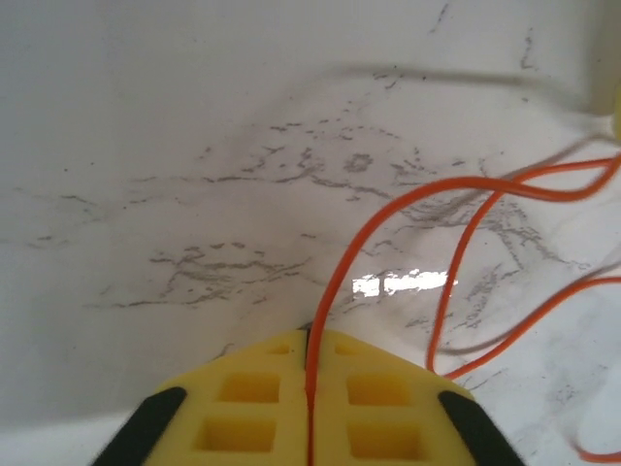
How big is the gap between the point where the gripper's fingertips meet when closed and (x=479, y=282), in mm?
45

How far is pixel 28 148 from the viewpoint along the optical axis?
0.218 feet

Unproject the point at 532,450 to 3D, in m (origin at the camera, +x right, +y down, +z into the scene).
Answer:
(0.073, 0.071, 0.122)

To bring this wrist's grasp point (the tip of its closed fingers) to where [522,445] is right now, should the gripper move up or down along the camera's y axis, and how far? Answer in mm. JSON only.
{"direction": "down", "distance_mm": 38}

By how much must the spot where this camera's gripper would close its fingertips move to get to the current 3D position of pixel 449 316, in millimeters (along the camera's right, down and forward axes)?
(35, -8, 2)

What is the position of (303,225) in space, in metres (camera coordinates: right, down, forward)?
(-0.001, -0.001, 0.081)

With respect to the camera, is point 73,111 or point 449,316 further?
point 449,316

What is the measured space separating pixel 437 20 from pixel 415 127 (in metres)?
0.020

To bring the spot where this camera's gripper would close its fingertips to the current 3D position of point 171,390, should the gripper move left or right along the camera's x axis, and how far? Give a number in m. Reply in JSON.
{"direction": "left", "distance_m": 0.024}

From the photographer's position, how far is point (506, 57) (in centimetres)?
7.7

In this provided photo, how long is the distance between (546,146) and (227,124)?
0.234ft

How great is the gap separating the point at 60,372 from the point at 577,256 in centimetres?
12.8

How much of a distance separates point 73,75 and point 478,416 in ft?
0.284

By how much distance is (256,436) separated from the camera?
6.0cm

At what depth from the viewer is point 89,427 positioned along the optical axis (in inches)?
3.46

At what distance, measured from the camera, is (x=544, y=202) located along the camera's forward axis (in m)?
0.091

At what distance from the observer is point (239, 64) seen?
68 millimetres

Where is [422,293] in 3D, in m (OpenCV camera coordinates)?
(0.028, 0.015, 0.093)

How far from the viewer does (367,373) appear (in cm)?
7.0

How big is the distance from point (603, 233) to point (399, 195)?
0.059 m

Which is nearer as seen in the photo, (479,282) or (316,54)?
(316,54)

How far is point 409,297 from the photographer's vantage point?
93 millimetres

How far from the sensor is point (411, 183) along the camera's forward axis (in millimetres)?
83
